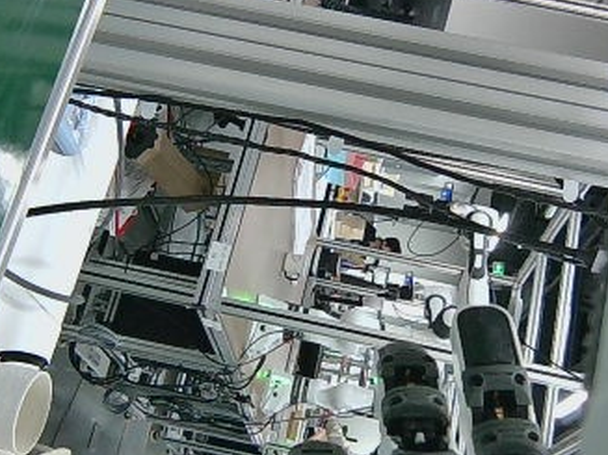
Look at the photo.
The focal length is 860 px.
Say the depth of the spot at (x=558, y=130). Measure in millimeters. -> 455mm from the camera.
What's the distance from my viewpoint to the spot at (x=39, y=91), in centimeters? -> 28.8cm, roughly.
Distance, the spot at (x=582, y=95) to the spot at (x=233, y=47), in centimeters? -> That's roughly 18.9cm.
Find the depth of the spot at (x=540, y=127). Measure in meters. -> Roughly 0.456m.
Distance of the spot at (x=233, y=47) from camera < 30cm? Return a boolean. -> False
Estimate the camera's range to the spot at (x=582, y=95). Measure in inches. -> The depth is 18.0in.
